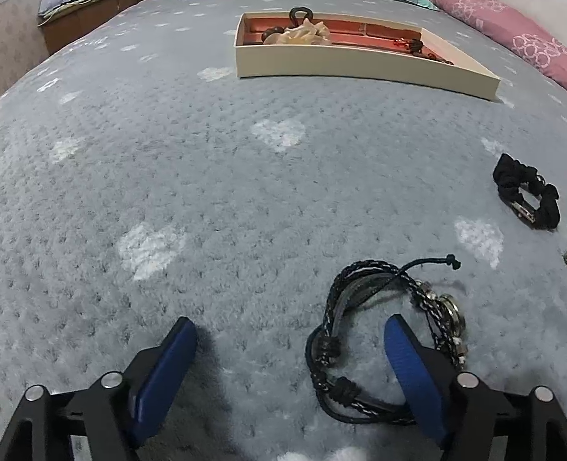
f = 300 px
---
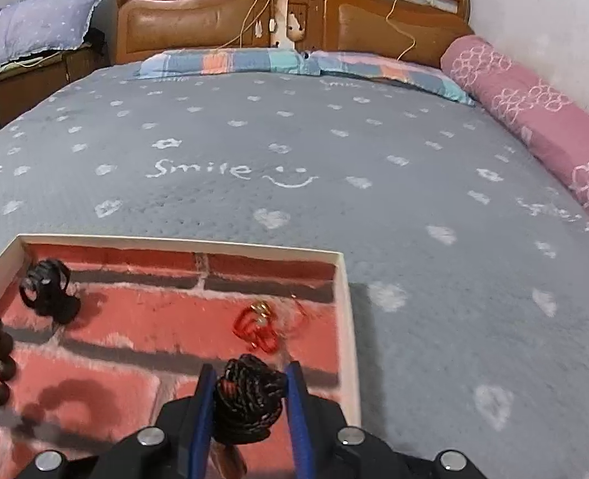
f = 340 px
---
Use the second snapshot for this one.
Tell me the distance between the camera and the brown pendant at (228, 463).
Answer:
Around 4.3 in.
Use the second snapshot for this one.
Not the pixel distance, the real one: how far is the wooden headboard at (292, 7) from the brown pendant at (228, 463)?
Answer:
Looks like 67.7 in.
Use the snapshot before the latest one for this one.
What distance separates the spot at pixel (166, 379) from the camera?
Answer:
Looks like 3.1 in.
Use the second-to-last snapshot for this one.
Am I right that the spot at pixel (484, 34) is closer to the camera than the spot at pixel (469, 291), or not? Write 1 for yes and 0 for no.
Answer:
0
